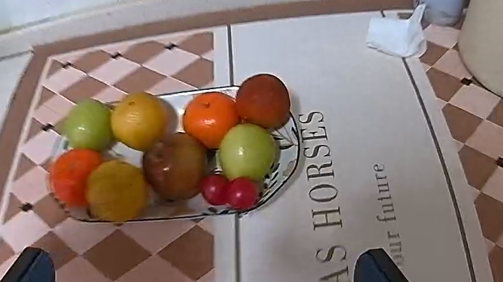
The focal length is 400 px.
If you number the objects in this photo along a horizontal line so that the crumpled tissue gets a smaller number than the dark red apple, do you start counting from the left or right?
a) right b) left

a

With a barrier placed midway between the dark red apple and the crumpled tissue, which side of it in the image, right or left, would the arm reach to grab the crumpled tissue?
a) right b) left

a

